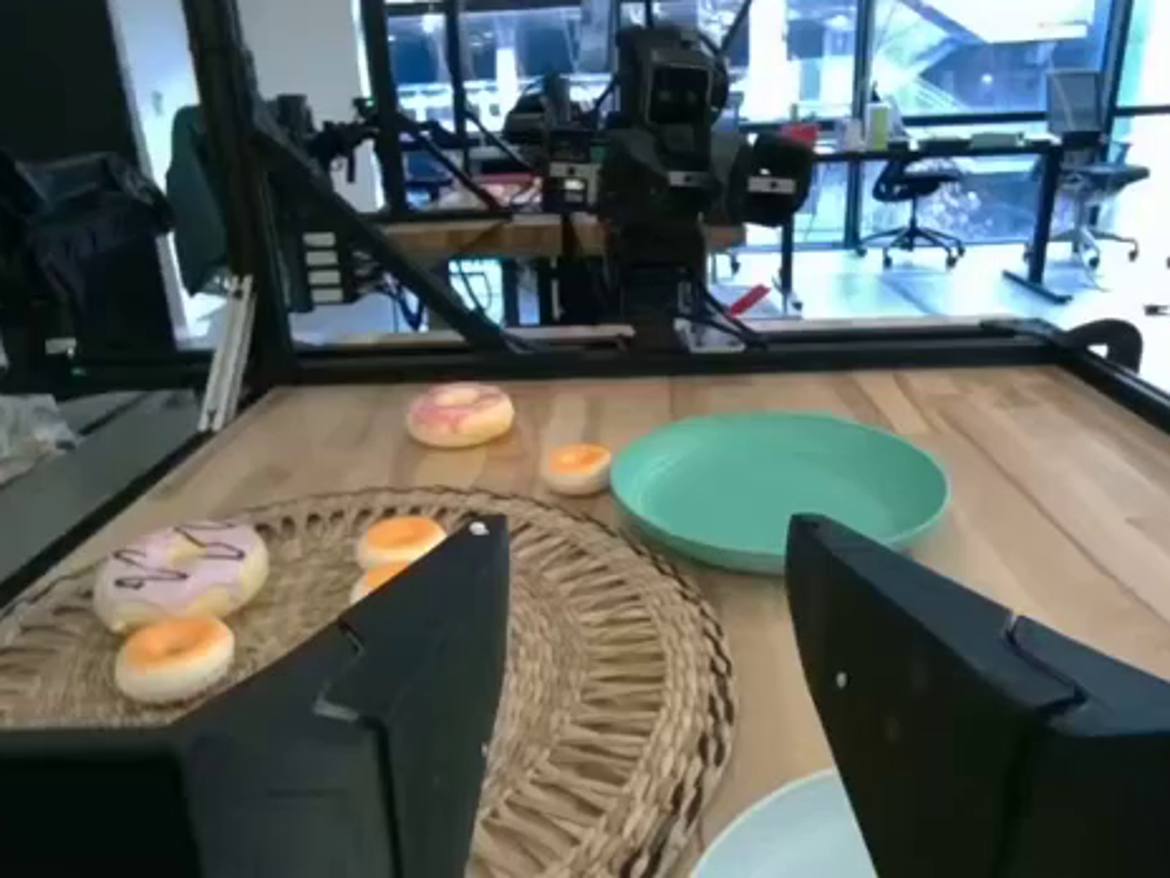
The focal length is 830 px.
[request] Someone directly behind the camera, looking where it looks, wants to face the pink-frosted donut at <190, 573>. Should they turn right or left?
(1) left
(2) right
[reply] 1
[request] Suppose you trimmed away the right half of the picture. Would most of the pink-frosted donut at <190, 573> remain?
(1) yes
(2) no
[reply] 1
